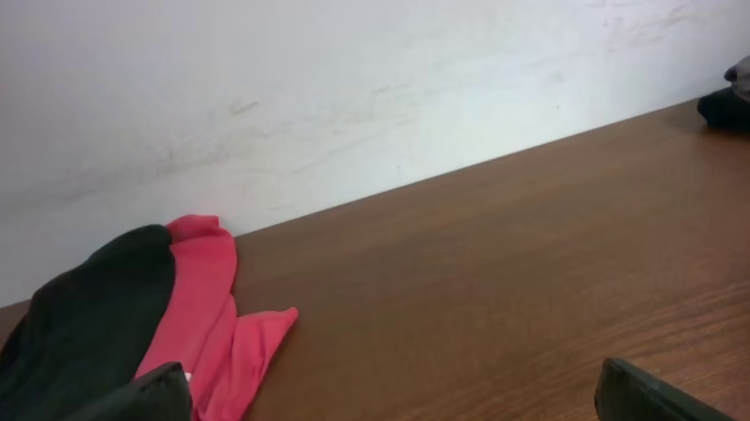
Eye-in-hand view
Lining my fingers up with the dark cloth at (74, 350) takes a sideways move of 31 centimeters left.
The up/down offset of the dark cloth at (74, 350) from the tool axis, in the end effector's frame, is 21 centimeters down.
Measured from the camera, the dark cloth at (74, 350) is 40 centimeters away.
